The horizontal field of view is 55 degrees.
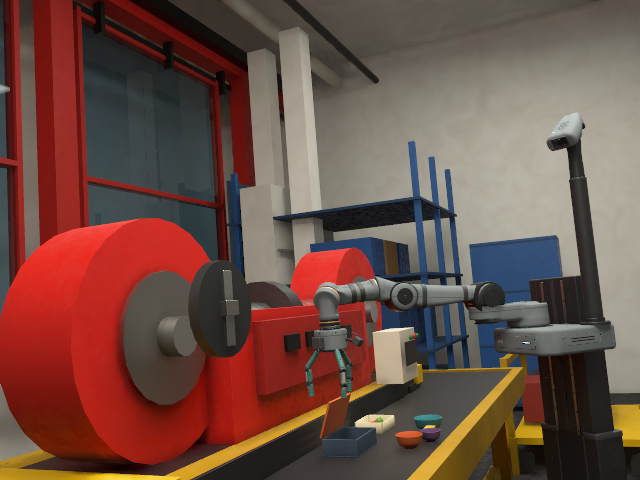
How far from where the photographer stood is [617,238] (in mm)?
7540

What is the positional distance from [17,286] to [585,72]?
7.778 m

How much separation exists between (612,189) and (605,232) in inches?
21.21

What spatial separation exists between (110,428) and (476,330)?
7.096 metres

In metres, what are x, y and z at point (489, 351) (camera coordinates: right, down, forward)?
(1.921, 1.263, 6.960)

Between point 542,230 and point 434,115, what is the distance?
7.087ft

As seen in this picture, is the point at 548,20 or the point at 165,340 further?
the point at 548,20

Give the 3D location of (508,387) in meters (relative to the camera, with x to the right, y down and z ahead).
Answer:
(1.012, 0.792, 3.299)

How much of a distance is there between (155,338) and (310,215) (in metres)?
4.906

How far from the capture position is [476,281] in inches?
278.30

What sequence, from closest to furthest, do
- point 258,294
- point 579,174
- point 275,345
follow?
point 579,174
point 275,345
point 258,294

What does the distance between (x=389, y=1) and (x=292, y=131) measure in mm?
2064

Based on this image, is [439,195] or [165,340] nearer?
[165,340]

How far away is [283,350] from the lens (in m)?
2.223

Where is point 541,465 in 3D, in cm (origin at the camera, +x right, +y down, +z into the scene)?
(168.1, 171.2, 466.3)

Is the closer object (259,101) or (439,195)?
(259,101)

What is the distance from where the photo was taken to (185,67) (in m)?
6.993

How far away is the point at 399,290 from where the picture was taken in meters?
1.893

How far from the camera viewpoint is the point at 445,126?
27.898 feet

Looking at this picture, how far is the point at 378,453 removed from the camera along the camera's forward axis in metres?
2.102

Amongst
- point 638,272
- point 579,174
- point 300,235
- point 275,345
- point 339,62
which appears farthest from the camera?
point 339,62

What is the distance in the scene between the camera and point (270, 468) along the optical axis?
1930 millimetres

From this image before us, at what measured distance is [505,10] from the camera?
788.4 cm
